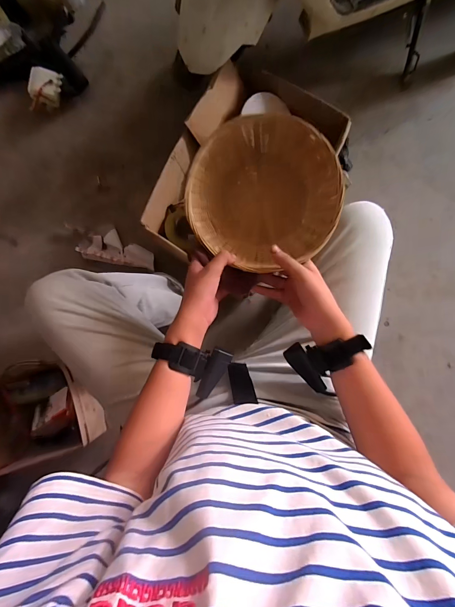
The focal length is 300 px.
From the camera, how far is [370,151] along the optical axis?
0.964 meters

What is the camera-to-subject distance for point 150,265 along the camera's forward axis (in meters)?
0.949

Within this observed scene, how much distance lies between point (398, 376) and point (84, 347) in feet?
2.900

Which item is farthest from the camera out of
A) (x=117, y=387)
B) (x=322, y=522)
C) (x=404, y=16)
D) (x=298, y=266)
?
(x=404, y=16)

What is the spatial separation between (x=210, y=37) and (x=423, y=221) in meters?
0.787

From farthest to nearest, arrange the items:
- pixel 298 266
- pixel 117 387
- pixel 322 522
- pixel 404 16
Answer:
pixel 404 16 > pixel 117 387 > pixel 298 266 > pixel 322 522

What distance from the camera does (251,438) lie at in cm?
29.1

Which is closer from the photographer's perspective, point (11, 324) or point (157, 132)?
point (157, 132)

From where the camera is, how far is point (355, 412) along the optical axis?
372 millimetres

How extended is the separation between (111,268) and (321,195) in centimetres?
79.9

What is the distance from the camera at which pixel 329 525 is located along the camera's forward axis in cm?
18.8

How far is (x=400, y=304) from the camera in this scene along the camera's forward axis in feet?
3.023

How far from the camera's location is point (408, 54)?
94.7 centimetres

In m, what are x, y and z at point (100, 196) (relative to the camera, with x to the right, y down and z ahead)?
(-0.430, -0.363, 1.017)

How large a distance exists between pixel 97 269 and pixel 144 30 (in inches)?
33.05

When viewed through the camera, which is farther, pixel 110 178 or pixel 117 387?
pixel 110 178

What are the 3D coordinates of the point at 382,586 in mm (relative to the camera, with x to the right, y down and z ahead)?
(81, 148, 158)

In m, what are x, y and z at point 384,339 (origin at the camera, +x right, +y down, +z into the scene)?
(0.482, 0.110, 0.926)

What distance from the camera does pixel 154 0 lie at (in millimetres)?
1045

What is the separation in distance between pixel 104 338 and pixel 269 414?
28.3 centimetres

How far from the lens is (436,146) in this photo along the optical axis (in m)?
0.951

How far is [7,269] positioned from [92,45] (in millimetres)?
854

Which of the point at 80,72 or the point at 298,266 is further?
the point at 80,72
